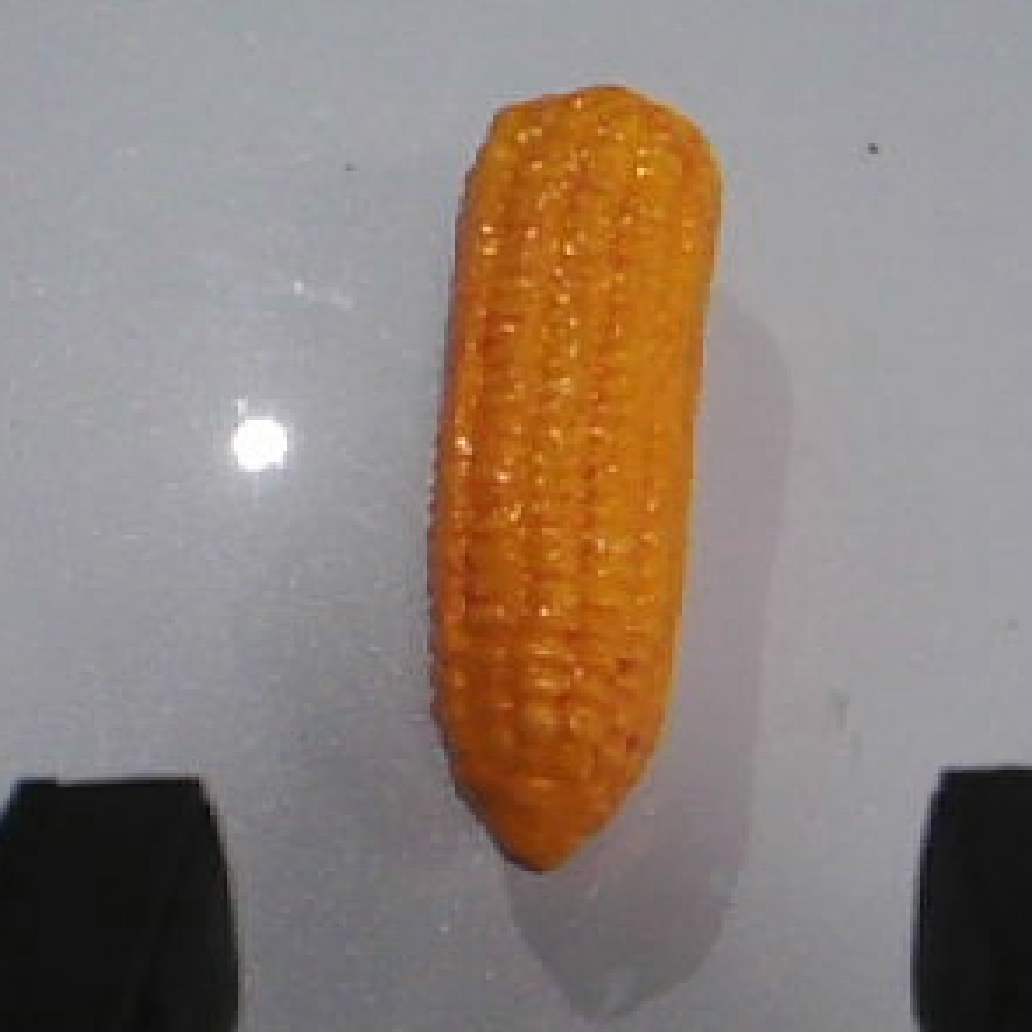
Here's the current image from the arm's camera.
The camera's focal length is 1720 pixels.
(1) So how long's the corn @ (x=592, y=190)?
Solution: 13.3 cm
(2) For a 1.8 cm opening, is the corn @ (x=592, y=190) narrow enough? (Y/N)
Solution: N
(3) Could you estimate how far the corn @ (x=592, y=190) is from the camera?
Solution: 28.9 cm
